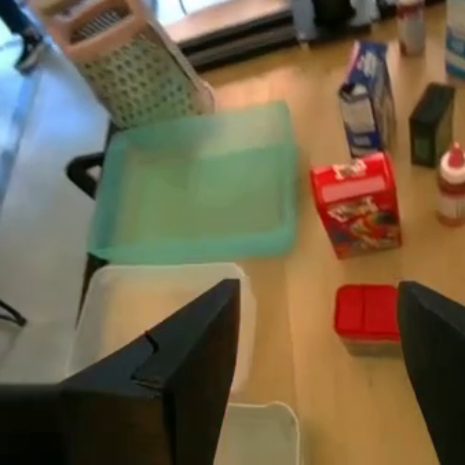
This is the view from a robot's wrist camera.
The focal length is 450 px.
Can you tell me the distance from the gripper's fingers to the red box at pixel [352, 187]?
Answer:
The red box at pixel [352, 187] is located 29.7 centimeters from the end effector's fingertips.
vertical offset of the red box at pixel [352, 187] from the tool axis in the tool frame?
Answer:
The up/down offset of the red box at pixel [352, 187] from the tool axis, in the gripper's own frame, is 5.1 centimeters down.
